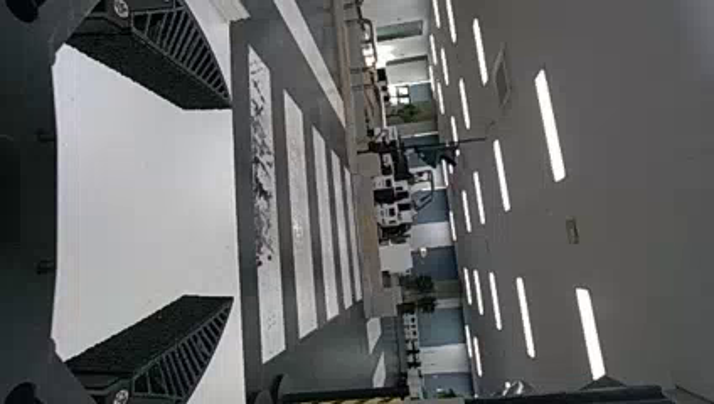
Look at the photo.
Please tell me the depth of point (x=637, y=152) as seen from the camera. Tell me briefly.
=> The z-distance from the camera to point (x=637, y=152) is 261 cm.
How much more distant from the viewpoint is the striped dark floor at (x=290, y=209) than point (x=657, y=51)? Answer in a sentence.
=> The depth of the striped dark floor at (x=290, y=209) exceeds that of point (x=657, y=51) by 89 cm.
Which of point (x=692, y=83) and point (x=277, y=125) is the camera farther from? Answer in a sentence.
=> Ranking point (x=692, y=83) and point (x=277, y=125) by depth, the farther comes out as point (x=277, y=125).
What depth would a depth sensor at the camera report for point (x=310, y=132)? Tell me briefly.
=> The camera sees point (x=310, y=132) at a depth of 419 cm.
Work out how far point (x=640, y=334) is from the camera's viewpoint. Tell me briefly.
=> The camera's distance to point (x=640, y=334) comes out to 283 cm.
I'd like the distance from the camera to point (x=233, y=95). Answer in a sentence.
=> Seen from the camera, point (x=233, y=95) lies at a depth of 238 cm.
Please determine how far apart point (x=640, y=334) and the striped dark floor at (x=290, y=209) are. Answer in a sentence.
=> The vector from point (x=640, y=334) to the striped dark floor at (x=290, y=209) has a length of 299 cm.
